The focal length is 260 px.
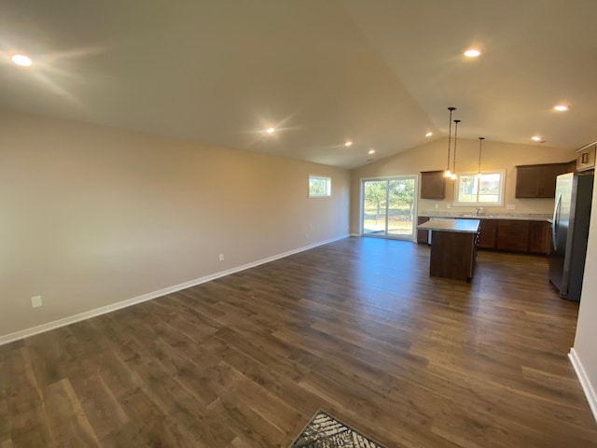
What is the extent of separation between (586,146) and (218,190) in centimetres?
698

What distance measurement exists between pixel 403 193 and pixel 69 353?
26.4ft

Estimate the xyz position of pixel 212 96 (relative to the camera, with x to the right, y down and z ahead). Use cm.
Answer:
(-101, -149, 299)

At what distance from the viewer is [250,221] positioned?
5.23 m

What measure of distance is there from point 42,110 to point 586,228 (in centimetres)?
647

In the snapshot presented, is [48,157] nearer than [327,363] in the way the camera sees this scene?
No

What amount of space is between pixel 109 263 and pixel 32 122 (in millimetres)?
1741

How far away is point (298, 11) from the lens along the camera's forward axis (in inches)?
80.9

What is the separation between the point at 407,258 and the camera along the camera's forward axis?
19.0 ft

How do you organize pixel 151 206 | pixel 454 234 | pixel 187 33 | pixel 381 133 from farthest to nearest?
pixel 381 133 > pixel 454 234 > pixel 151 206 > pixel 187 33

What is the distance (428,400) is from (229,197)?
13.4 feet

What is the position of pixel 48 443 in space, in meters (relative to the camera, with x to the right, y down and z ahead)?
(-1.53, 1.34, 1.56)

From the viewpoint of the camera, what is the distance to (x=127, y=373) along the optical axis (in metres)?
2.15

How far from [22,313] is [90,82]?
253cm

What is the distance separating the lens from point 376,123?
4.88 m

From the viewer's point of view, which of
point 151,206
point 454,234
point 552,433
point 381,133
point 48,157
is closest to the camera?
point 552,433

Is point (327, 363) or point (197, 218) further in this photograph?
point (197, 218)

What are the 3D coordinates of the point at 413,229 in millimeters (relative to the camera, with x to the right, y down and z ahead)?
(3550, 158, 7883)

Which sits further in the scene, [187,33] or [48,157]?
[48,157]

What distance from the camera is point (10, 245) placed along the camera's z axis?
2646 millimetres

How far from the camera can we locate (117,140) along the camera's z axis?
329 centimetres

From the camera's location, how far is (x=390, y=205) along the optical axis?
27.0 feet

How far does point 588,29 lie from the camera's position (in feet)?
5.74
